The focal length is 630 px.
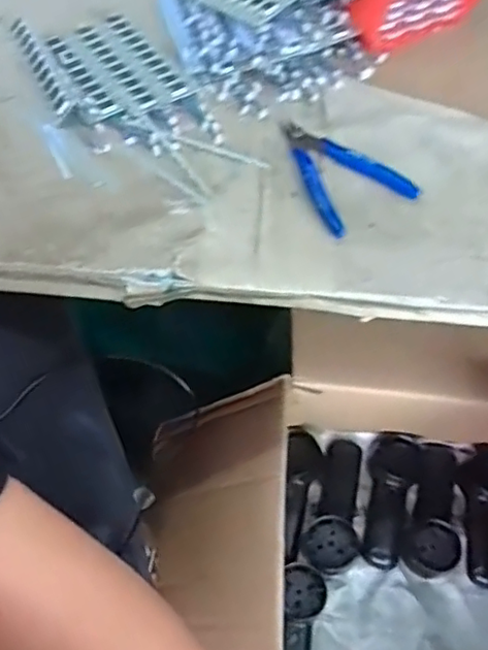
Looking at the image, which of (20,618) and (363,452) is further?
(363,452)

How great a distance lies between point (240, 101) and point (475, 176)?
0.201 meters

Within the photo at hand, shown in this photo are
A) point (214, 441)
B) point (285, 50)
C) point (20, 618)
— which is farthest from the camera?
point (214, 441)

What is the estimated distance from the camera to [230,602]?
1.817ft

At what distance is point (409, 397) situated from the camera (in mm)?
681

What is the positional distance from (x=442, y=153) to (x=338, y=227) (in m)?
0.119

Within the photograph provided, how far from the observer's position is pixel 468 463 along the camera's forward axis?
0.750 metres

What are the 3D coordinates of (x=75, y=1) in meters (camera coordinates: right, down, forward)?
(-0.159, -0.303, 0.597)

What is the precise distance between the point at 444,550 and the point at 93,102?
574mm

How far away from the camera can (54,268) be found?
0.448 meters

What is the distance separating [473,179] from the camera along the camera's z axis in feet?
1.720

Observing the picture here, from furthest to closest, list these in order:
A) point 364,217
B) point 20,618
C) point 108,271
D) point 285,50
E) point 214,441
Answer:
point 214,441, point 285,50, point 364,217, point 108,271, point 20,618

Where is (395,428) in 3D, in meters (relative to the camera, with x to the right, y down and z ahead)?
(0.176, 0.122, 0.742)

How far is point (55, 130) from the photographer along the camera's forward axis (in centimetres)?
51.7

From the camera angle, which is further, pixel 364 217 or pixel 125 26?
pixel 125 26

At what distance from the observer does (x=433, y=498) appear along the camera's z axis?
2.420 ft

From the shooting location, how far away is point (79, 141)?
51.2 centimetres

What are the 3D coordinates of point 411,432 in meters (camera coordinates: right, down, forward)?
(0.195, 0.128, 0.748)

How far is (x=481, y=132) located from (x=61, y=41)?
1.233 feet

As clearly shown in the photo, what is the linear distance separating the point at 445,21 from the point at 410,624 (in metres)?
0.601

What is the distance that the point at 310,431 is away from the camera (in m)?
0.739

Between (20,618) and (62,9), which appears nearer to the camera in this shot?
(20,618)

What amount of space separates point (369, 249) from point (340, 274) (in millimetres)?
33
